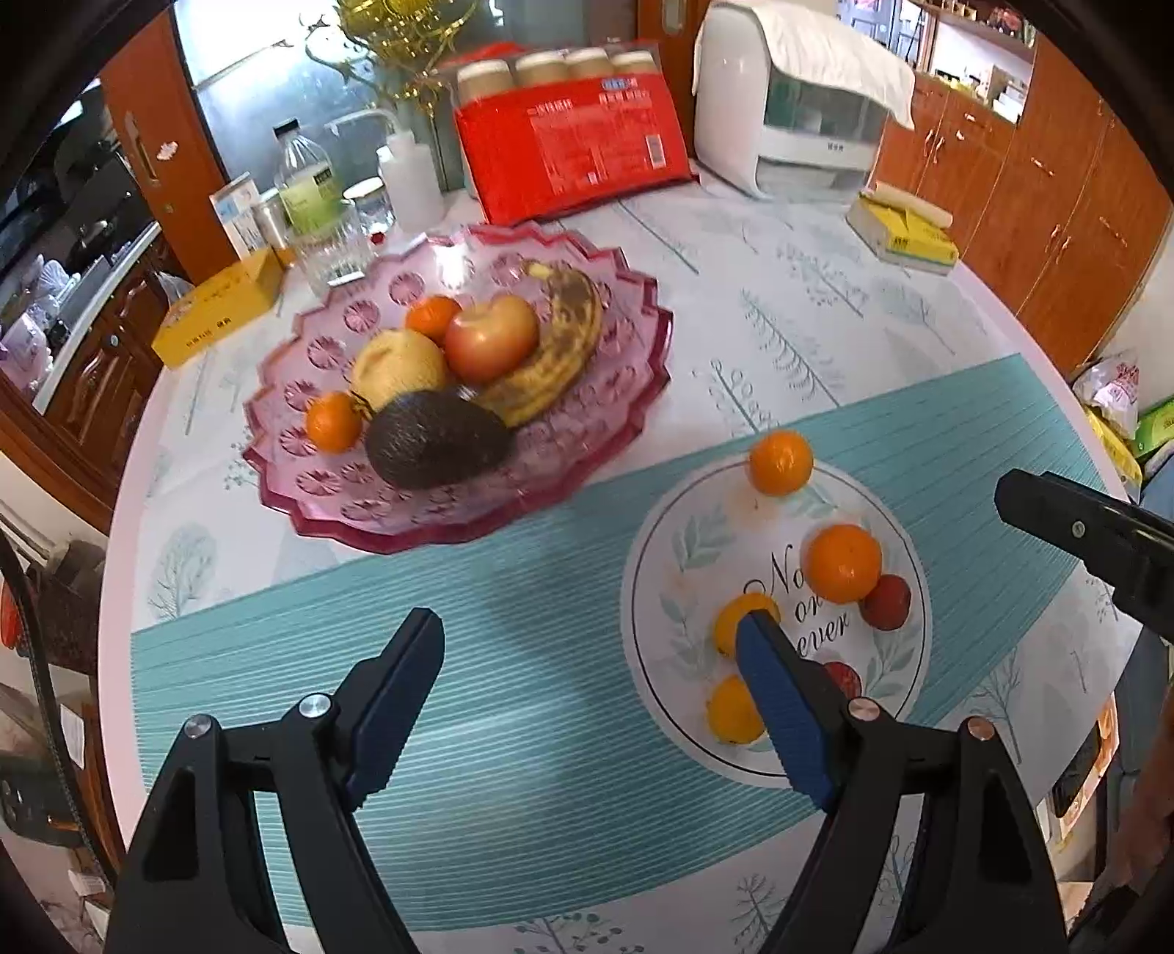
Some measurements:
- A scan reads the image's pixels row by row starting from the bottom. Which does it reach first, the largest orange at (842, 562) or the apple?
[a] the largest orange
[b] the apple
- a
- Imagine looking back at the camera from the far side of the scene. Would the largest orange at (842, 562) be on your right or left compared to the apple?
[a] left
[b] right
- a
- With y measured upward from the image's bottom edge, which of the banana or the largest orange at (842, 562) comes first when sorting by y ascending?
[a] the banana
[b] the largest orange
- b
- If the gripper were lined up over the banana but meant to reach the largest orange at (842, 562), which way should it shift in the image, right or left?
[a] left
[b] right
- b
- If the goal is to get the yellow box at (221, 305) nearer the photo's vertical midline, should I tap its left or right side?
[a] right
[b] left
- b
